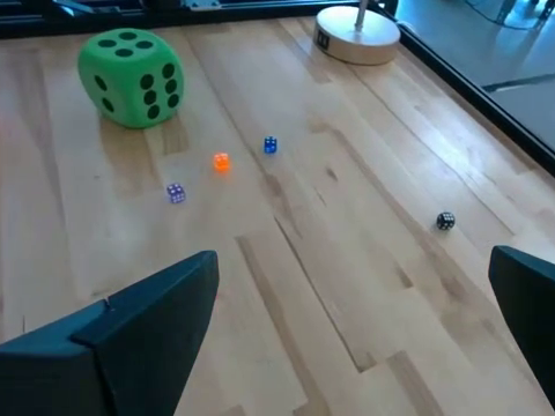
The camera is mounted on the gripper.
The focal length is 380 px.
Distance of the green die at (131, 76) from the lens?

37.4 centimetres, roughly.

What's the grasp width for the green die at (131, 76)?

Something like 10.4 centimetres.

